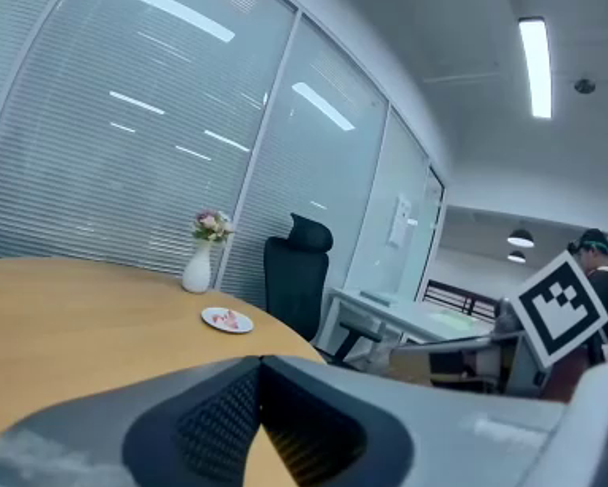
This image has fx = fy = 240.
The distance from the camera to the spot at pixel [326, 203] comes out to one hundred fifty-three centimetres.
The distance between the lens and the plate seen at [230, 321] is sixty-six centimetres.
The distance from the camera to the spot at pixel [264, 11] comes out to ninety-seven centimetres.
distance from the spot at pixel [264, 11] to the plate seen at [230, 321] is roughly one hundred fifty-one centimetres
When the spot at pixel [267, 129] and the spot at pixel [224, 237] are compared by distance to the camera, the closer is the spot at pixel [224, 237].
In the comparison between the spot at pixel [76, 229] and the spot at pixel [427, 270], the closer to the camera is the spot at pixel [76, 229].
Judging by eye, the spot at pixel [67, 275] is forty-eight centimetres from the camera.
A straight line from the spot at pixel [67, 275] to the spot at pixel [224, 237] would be fifty-three centimetres long.
